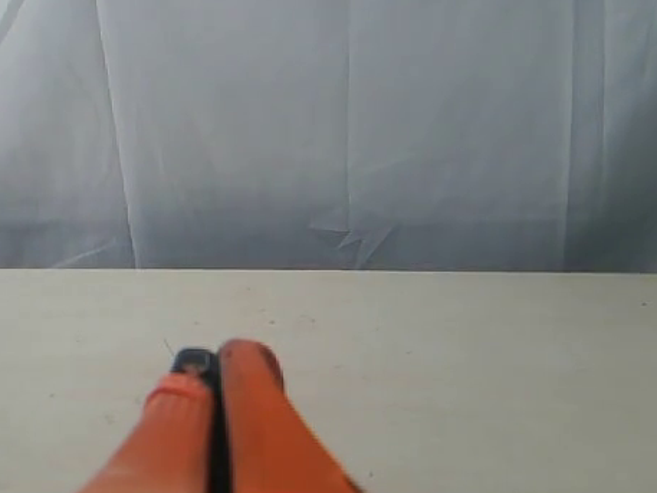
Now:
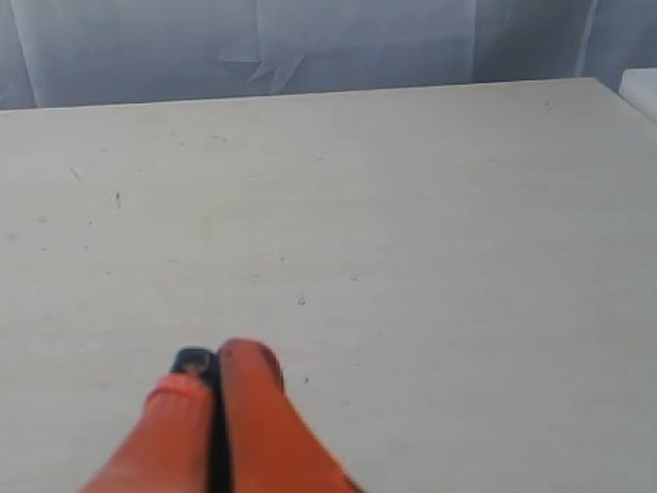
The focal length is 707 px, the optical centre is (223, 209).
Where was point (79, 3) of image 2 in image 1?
[182, 170]
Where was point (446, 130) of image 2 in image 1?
[537, 326]
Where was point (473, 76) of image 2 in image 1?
[565, 263]
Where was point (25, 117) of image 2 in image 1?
[125, 277]
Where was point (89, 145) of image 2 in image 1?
[184, 315]
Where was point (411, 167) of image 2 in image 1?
[501, 369]
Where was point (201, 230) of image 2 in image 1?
hidden
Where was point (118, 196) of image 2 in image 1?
hidden
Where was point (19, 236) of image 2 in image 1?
[115, 416]
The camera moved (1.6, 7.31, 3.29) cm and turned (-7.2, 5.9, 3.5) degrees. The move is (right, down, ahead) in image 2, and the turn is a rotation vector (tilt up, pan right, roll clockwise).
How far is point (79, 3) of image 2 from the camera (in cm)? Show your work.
In image 1: (182, 170)
Lens distortion: small
Corrected for the turn = (182, 170) rotated by (7.2, -5.9, -3.5) degrees = (102, 84)
Parallax in y = 84 - 3 = 81 px
Pixels from centre = 84 - 209 = -125 px
Depth = (focal length · move down - pixels from centre · move ahead) / parallax = (707 · 7.31 - (-125) · 3.29) / 81 = (5168.17 - (-411.25)) / 81 = 5579.42 / 81 = 68.9 cm
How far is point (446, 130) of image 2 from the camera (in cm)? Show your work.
In image 1: (537, 326)
Lens distortion: small
Corrected for the turn = (537, 326) rotated by (7.2, -5.9, -3.5) degrees = (454, 217)
Parallax in y = 217 - 130 = 87 px
Pixels from centre = 217 - 209 = 8 px
Depth = (focal length · move down - pixels from centre · move ahead) / parallax = (707 · 7.31 - 8 · 3.29) / 87 = (5168.17 - 26.32) / 87 = 5141.85 / 87 = 59.1 cm
